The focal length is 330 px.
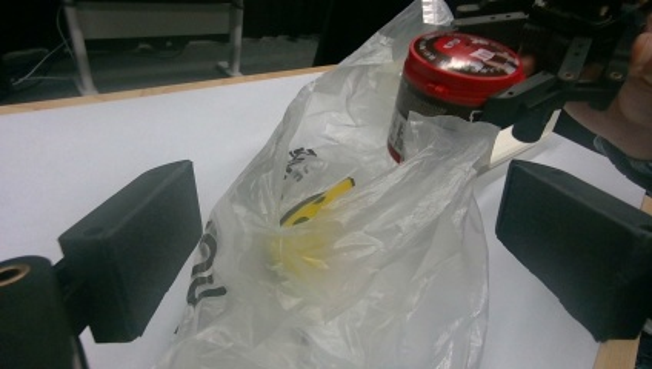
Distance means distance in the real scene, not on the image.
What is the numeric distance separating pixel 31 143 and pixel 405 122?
1.096 feet

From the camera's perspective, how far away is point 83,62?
142.9 centimetres

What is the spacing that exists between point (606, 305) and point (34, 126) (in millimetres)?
434

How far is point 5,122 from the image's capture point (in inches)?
12.51

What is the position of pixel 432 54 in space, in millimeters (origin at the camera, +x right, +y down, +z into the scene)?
(61, -75, 192)

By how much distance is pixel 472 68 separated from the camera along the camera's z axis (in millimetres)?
183

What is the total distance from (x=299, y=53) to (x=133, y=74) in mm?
1237

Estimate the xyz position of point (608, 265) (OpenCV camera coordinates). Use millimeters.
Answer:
(57, 16, 66)

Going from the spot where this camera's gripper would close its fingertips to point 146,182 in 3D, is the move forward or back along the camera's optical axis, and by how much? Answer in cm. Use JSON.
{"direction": "back", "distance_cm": 3.7}

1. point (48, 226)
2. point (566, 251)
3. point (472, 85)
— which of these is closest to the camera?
point (566, 251)

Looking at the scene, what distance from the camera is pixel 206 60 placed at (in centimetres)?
208.1

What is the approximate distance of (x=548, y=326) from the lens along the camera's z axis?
283mm

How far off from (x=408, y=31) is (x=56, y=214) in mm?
306

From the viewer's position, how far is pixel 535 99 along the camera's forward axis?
0.183 meters

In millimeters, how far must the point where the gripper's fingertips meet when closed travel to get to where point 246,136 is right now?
310

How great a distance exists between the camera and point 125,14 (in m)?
1.478

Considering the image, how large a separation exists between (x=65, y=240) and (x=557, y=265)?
100 mm

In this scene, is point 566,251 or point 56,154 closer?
point 566,251

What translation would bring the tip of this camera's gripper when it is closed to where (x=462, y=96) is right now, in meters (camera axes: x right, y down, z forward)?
(0.069, -0.044, 0.074)

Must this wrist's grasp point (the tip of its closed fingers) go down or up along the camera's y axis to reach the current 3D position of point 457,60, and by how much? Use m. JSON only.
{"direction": "up", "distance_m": 0.065}

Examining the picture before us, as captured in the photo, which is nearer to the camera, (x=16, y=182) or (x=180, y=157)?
(x=16, y=182)

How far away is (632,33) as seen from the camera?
195mm

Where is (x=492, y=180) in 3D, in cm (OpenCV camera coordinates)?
(22.8, -0.6, 45.6)

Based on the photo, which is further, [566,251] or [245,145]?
[245,145]

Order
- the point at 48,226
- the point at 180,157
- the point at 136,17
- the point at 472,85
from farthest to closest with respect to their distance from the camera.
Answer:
the point at 136,17, the point at 180,157, the point at 48,226, the point at 472,85

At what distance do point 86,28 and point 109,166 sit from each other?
5.001 feet

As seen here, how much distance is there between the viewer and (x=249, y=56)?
2285 millimetres
